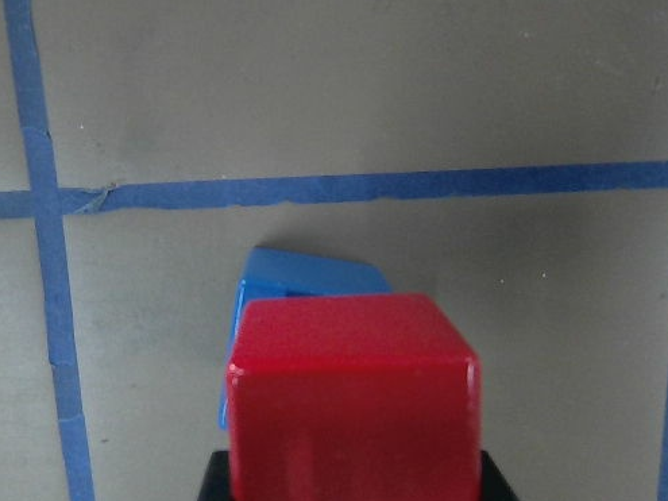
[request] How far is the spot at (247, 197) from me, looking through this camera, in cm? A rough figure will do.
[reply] 23
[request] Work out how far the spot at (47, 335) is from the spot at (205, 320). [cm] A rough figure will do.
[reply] 6
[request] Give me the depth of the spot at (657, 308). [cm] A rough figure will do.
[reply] 24
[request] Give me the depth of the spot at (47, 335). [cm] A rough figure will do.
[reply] 23
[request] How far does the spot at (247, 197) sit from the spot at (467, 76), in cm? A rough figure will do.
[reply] 9
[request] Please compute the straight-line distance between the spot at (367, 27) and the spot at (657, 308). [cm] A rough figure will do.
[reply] 15
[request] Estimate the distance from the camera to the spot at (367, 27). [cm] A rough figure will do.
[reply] 22
